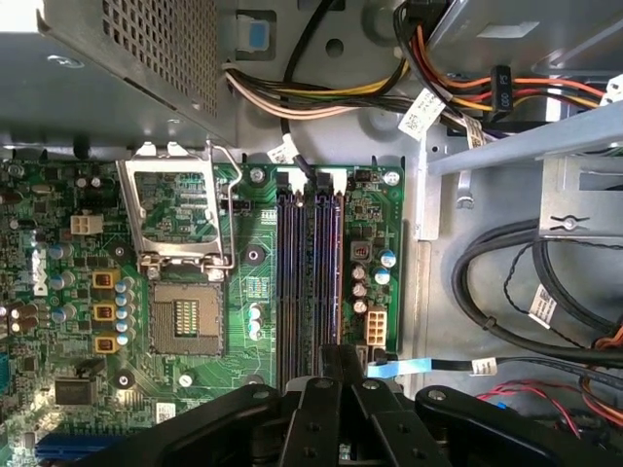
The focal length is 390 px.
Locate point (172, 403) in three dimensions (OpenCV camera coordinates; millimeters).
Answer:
(-81, 96, 222)

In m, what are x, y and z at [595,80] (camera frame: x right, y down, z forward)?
(0.142, -0.079, 0.190)

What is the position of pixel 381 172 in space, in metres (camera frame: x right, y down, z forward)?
(0.037, -0.035, 0.207)

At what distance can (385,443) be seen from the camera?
0.266 ft

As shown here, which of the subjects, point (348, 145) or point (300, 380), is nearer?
point (300, 380)

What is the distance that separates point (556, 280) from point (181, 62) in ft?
0.638

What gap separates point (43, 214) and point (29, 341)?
2.93 inches

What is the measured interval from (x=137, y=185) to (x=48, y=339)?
0.108 meters

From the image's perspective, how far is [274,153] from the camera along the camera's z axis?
21.4cm

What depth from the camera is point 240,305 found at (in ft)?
0.707

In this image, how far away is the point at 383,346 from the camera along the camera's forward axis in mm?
208

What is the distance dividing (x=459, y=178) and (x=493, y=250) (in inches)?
1.85

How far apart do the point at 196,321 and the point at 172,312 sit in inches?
0.54

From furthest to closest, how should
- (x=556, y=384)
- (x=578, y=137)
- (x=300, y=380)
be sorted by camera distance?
(x=556, y=384)
(x=300, y=380)
(x=578, y=137)

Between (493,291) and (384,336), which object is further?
(493,291)

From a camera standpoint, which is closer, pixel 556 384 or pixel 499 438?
pixel 499 438

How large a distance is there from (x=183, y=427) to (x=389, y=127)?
0.180 metres

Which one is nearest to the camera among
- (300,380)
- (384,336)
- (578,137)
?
(578,137)

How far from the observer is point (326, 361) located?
13.7 centimetres

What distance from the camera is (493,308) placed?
22.7 cm

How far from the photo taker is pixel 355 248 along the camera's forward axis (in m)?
0.204

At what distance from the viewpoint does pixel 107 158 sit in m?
0.218

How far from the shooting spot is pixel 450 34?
147 mm
